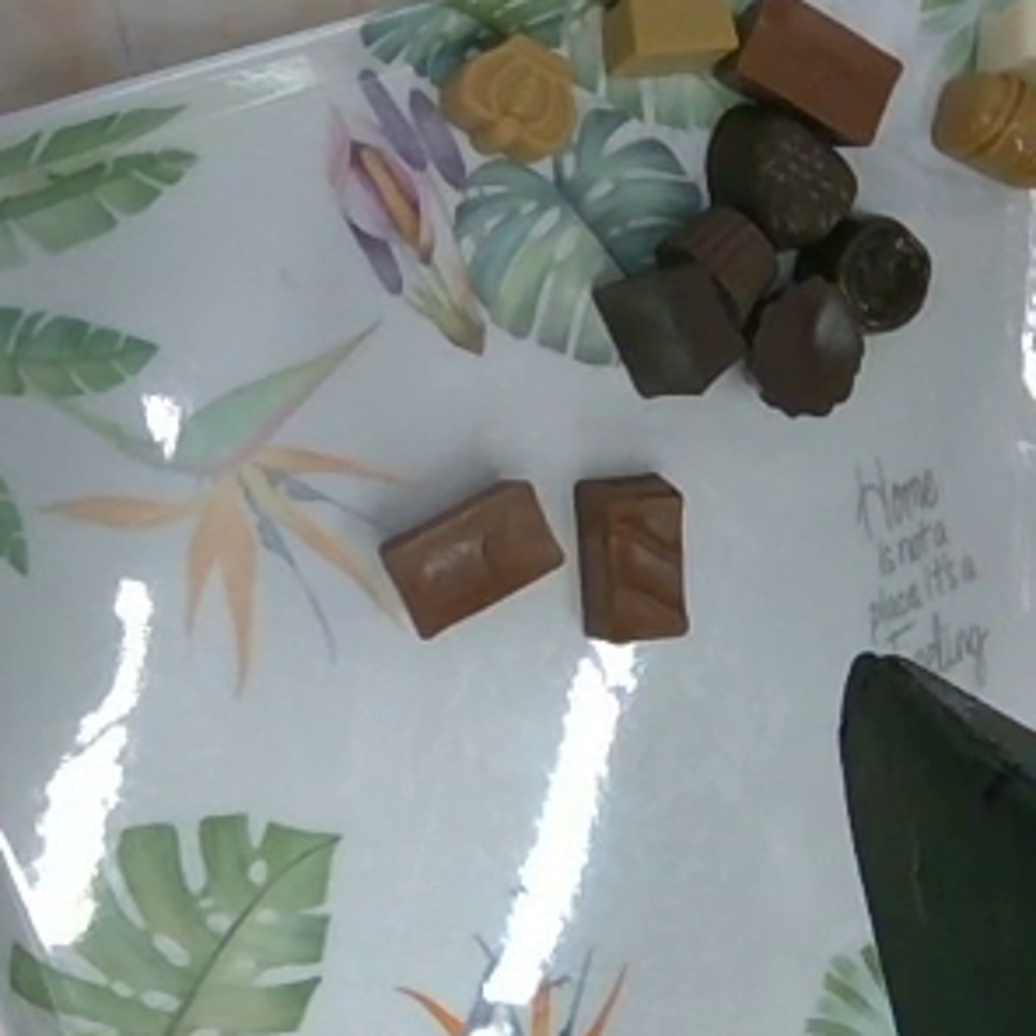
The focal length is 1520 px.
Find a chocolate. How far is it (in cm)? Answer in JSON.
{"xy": [785, 187], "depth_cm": 32.7}
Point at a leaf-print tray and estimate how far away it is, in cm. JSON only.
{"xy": [47, 327], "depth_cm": 30.8}
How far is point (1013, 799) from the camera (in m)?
0.11
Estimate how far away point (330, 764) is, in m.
0.34
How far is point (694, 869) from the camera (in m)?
0.36
